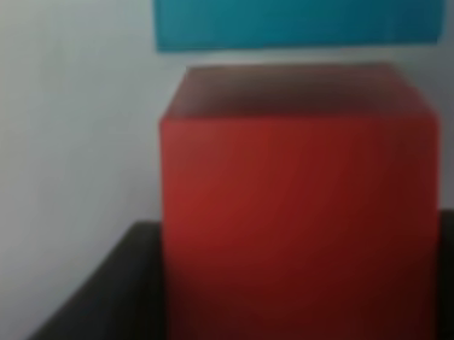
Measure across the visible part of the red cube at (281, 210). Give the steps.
True size ≈ 3.8 cm
Endpoints: (163, 210), (436, 210)
Size in pixels = 436 - 163 = 273 px
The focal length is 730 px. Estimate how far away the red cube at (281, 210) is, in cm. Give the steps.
Depth = focal length · true size / size in pixels = 730 · 3.8 / 273 = 10.2 cm
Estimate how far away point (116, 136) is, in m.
0.138
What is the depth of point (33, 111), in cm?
13.6
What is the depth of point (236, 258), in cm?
10.3
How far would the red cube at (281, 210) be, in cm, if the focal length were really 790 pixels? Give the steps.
Depth = focal length · true size / size in pixels = 790 · 3.8 / 273 = 11.0 cm
